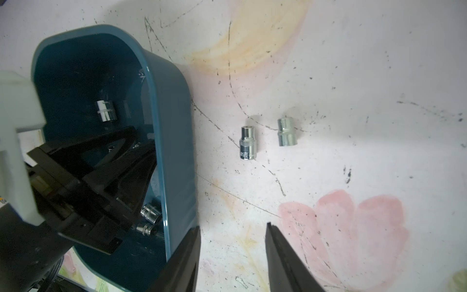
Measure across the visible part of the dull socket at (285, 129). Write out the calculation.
Real span ≈ 2.3 cm
Edge pixels: (284, 117), (288, 145)
Span in the image = sqrt((288 - 284)^2 + (145 - 117)^2) = 28 px
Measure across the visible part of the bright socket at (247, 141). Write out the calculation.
Real span ≈ 2.9 cm
Edge pixels: (247, 126), (248, 159)
Span in the image = sqrt((248 - 247)^2 + (159 - 126)^2) = 33 px
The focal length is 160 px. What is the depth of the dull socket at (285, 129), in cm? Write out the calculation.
Depth = focal length * real span / span in the image = 160 * 2.3 / 28 = 13.1 cm
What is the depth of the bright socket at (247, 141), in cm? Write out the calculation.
Depth = focal length * real span / span in the image = 160 * 2.9 / 33 = 14.1 cm
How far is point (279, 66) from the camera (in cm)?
14.5
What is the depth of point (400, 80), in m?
0.12
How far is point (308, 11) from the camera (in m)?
0.13
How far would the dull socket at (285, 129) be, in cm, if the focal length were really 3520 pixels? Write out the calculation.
Depth = focal length * real span / span in the image = 3520 * 2.3 / 28 = 289.1 cm
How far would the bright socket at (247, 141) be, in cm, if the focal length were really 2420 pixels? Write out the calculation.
Depth = focal length * real span / span in the image = 2420 * 2.9 / 33 = 212.7 cm
